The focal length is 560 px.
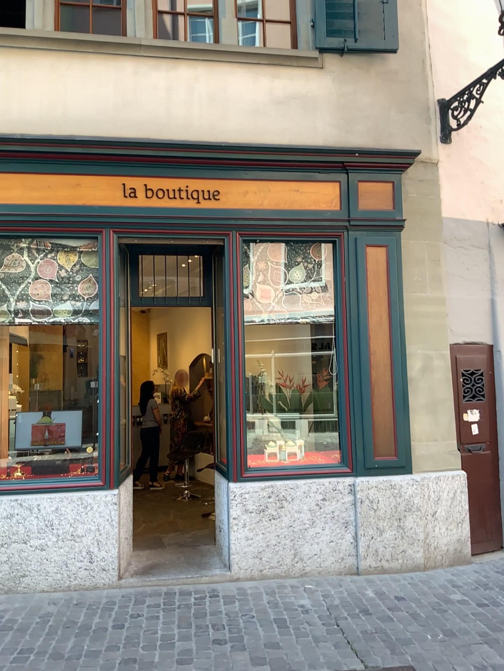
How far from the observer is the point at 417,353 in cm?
495

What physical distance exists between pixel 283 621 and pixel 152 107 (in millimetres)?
4079

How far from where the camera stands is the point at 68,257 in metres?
4.68

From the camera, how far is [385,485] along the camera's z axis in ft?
15.5

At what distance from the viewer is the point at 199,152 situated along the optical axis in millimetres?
4656

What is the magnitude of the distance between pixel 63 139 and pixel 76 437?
2473 millimetres

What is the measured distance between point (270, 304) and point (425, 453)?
1.87 meters

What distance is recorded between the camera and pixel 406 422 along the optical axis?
4.85m

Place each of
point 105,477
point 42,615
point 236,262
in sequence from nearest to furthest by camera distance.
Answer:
point 42,615, point 105,477, point 236,262

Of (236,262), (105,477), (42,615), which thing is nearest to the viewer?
(42,615)

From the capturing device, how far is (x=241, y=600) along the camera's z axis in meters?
4.07

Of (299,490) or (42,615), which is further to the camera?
(299,490)

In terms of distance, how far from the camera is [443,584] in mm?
4359

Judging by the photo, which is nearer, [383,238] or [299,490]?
[299,490]

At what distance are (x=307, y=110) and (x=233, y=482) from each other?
3309 mm

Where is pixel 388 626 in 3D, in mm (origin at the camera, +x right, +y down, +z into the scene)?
(875, 1895, 3623)

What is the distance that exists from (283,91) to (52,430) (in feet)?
11.7

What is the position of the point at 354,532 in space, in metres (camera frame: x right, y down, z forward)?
(0.84, 1.65, 4.64)

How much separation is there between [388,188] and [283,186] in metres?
0.94

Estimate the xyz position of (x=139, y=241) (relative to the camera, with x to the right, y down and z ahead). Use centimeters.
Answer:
(-95, -77, 469)

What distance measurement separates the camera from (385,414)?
15.7ft

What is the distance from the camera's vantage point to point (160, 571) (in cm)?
453
